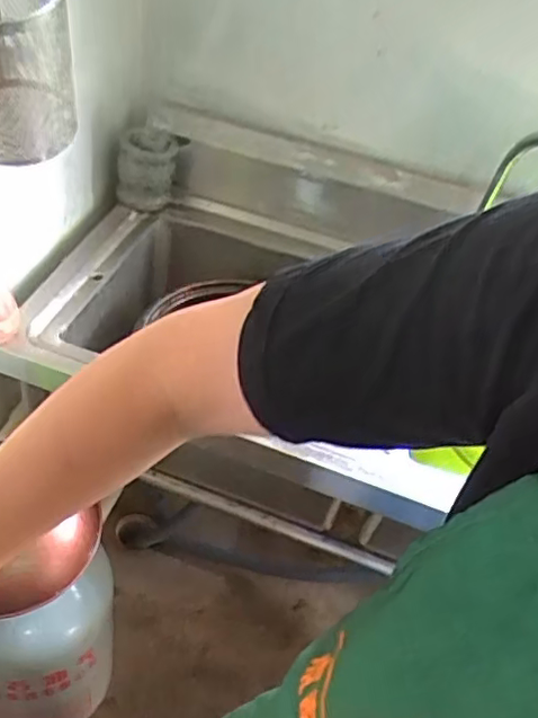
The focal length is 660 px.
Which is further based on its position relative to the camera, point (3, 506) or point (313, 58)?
point (313, 58)

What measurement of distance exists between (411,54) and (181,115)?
383 millimetres

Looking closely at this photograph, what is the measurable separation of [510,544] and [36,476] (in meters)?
0.252

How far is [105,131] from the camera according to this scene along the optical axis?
1302 mm

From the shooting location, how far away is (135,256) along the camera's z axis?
1.376 metres

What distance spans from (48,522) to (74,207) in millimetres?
1027

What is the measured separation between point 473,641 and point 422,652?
2.1 centimetres

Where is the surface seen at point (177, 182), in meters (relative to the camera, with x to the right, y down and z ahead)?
(-0.191, -0.311, 1.378)

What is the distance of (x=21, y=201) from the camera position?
1.247 m

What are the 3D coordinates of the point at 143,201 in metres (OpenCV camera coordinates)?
(-0.250, -0.275, 1.340)

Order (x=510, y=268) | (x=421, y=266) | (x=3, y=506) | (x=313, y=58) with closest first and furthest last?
(x=510, y=268) → (x=421, y=266) → (x=3, y=506) → (x=313, y=58)

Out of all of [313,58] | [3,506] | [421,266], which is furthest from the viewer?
[313,58]

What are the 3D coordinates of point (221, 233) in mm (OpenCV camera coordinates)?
(-110, -222, 1411)

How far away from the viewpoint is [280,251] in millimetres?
1435

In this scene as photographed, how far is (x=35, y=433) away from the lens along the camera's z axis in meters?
0.368

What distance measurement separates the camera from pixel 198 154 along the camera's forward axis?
1.374 m

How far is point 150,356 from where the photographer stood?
1.241 ft

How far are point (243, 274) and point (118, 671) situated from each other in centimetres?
96.6

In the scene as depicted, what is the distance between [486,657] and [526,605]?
0.070 feet

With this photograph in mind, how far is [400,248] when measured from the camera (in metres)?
0.317

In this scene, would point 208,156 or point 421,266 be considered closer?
point 421,266

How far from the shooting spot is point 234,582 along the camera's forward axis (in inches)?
67.26
